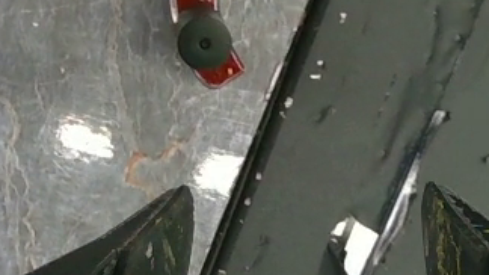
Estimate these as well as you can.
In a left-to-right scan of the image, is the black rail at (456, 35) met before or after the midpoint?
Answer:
after
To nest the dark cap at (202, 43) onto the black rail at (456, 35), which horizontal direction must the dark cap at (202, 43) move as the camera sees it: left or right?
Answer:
right
